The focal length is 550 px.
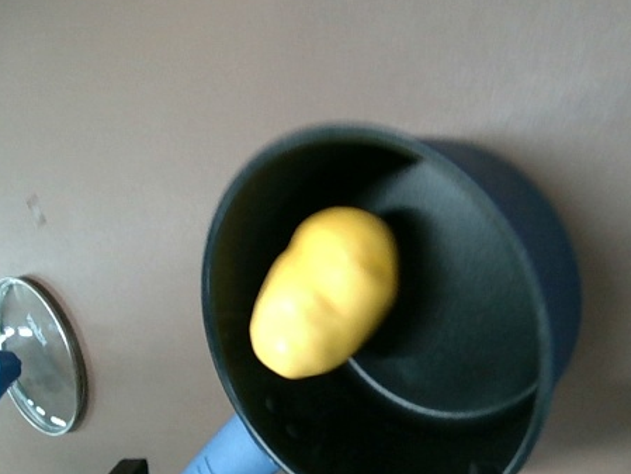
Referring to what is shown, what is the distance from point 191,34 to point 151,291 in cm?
19.8

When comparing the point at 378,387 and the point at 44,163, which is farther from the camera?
the point at 44,163

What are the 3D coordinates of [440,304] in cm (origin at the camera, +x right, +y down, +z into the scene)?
(6.6, 3.5, 28.0)

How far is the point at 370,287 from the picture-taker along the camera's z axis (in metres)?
0.26

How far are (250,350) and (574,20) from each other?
0.719ft

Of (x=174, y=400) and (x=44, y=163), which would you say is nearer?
(x=174, y=400)

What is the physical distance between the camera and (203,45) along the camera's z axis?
1.216 feet

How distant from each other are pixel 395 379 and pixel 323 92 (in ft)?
0.55

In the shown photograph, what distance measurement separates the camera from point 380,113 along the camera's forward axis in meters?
0.30

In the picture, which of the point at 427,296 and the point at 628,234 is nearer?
the point at 628,234

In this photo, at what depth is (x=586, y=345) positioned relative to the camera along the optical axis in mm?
248

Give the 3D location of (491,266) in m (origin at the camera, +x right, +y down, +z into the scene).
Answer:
(0.086, 0.015, 0.262)

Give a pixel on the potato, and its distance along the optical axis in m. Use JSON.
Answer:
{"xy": [322, 293], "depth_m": 0.257}

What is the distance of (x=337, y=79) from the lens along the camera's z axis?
0.31 metres

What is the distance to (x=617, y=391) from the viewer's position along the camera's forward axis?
243mm

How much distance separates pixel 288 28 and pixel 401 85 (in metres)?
0.08

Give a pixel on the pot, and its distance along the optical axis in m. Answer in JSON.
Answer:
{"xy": [460, 345], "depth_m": 0.275}

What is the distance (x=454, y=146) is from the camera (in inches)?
10.33

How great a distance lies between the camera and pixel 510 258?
0.26 metres
